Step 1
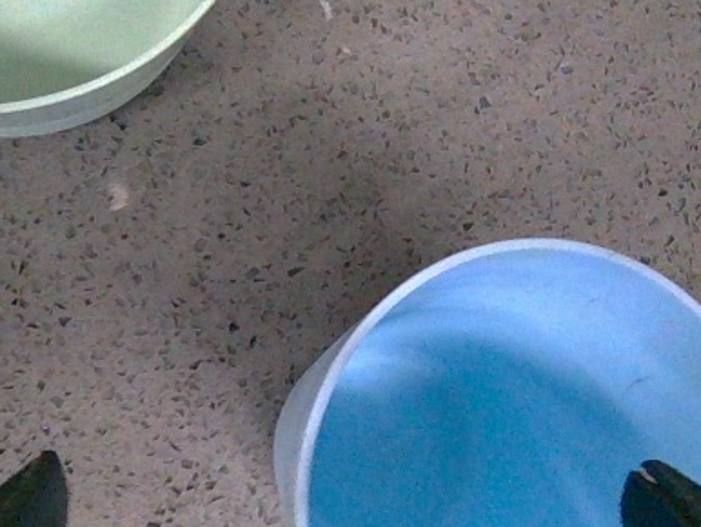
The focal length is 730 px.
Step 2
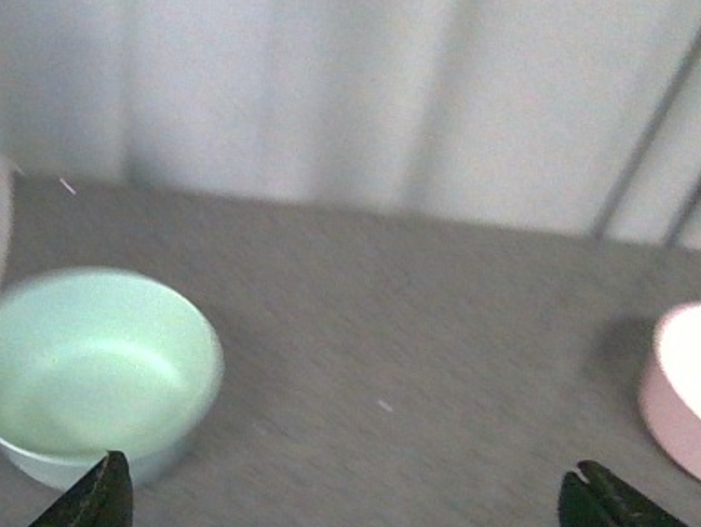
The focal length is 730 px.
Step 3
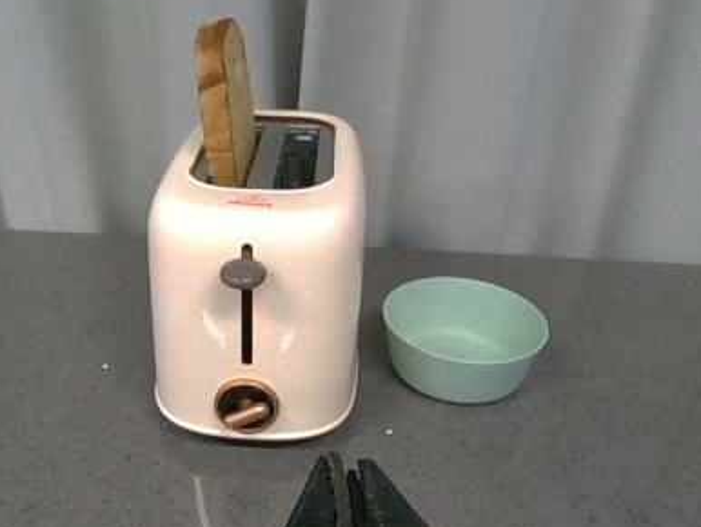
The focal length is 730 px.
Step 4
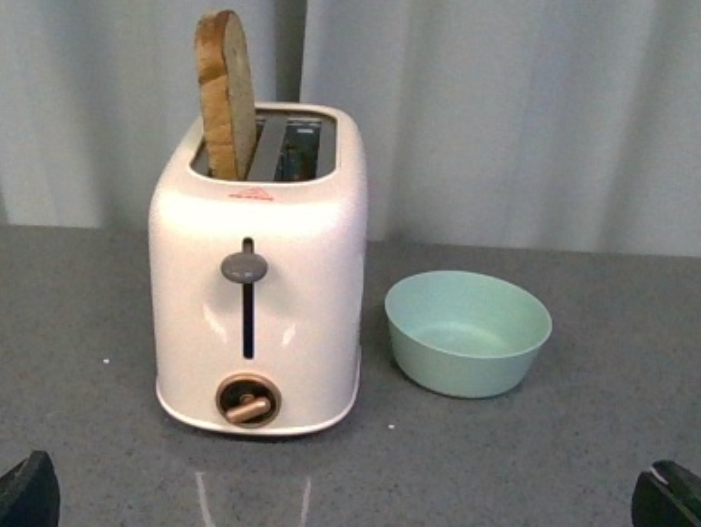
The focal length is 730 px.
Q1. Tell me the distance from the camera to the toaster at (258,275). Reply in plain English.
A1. Measured from the camera, the toaster at (258,275) is 372 mm away.

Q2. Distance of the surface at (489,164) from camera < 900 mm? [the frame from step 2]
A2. yes

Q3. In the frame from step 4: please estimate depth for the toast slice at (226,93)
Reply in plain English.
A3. The toast slice at (226,93) lies at roughly 435 mm from the camera.

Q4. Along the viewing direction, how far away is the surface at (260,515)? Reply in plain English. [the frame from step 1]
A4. Measured from the camera, the surface at (260,515) is 174 mm away.

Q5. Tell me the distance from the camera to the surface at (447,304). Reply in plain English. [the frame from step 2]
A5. The camera sees the surface at (447,304) at a depth of 502 mm.

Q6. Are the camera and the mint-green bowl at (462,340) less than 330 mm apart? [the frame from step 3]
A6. no

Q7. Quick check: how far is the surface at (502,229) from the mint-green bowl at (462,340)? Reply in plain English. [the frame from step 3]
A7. The distance from the surface at (502,229) to the mint-green bowl at (462,340) is 192 mm.

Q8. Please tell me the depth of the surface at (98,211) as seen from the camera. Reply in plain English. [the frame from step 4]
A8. The surface at (98,211) lies at roughly 733 mm from the camera.

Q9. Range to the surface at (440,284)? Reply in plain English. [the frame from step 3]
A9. The surface at (440,284) lies at roughly 602 mm from the camera.

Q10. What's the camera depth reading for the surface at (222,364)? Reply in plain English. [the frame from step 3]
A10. The distance between the lens and the surface at (222,364) is 421 mm.

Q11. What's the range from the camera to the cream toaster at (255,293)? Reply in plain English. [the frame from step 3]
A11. The photo places the cream toaster at (255,293) at a depth of 398 mm.

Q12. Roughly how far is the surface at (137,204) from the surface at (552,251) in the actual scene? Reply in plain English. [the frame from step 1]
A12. The surface at (137,204) and the surface at (552,251) sit about 109 mm from each other.

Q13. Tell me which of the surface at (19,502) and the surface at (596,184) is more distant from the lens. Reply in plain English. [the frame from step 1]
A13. Of the surface at (19,502) and the surface at (596,184), the one farther from the camera is the surface at (596,184).

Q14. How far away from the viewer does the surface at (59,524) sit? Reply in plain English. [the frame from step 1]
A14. The camera is separated from the surface at (59,524) by 92 mm.

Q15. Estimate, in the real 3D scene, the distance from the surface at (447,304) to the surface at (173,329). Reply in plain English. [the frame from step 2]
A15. Between the surface at (447,304) and the surface at (173,329), the distance is 201 mm.

